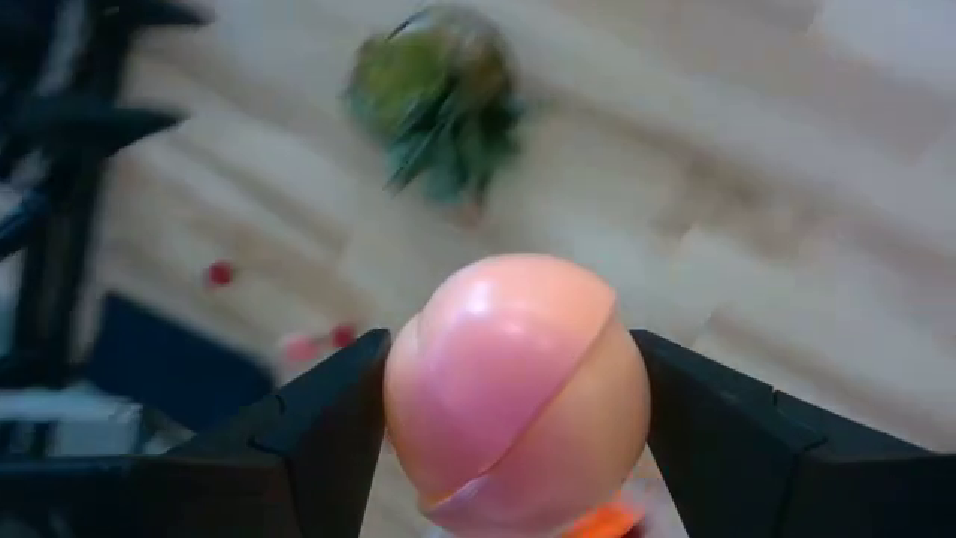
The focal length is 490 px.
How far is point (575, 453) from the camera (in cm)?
8.3
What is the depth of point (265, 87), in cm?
42.7
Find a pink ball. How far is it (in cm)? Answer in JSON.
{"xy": [519, 393], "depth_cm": 8.2}
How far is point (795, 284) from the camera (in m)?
0.329
